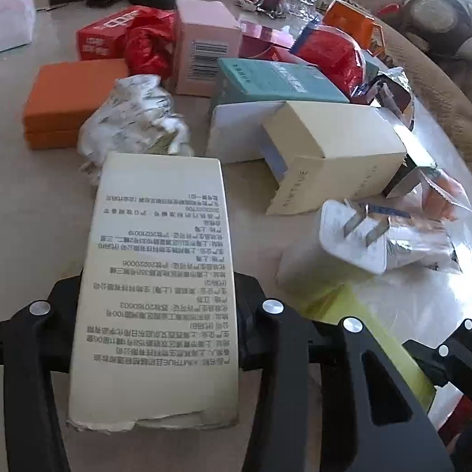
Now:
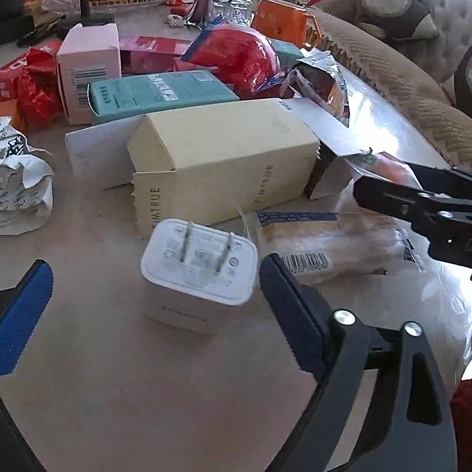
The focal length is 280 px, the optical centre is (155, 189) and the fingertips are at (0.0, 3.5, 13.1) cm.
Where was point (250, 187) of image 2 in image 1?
[358, 181]
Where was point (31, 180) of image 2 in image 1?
[177, 145]
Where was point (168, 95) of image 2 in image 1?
[297, 86]
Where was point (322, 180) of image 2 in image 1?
[399, 183]
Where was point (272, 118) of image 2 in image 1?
[377, 125]
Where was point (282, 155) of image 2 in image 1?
[384, 158]
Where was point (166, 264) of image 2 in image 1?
[335, 238]
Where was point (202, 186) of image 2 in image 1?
[334, 175]
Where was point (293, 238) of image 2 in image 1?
[391, 228]
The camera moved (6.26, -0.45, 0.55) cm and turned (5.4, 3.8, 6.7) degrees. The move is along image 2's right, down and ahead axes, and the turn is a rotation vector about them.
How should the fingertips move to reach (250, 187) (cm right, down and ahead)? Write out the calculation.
In image 1: (358, 181)
Lens distortion: too large to triangulate
Depth ~ 13.7 cm
Right of the camera ~ 4.9 cm
Down from the camera ~ -0.1 cm
From the fingertips = (right, down, depth) - fingertips = (4.9, -0.1, 13.7) - (0.0, 3.5, 13.1) = (4.9, -3.6, 0.6) cm
Is that point where the fingertips would close? no
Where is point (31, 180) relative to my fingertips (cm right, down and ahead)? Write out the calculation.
In image 1: (177, 145)
Lens distortion: small
With the camera's turn undone = (177, 145) rotated by (-5.4, -3.8, -6.7) degrees = (155, 171)
Parallax in x = 155 - 31 = 124 px
Pixels from centre = 155 - 155 = 0 px
Depth = (focal length * move right - pixels from centre * move ahead) / parallax = (280 * 6.26 - 0 * 0.55) / 124 = (1752.8 - 0) / 124 = 1752.8 / 124 = 14.1 cm
Right of the camera ~ -6.7 cm
Down from the camera ~ -0.5 cm
From the fingertips = (right, down, depth) - fingertips = (-6.7, -0.5, 14.1) - (0.0, 3.5, 13.1) = (-6.7, -4.0, 1.0) cm
Is that point where the fingertips would close? no
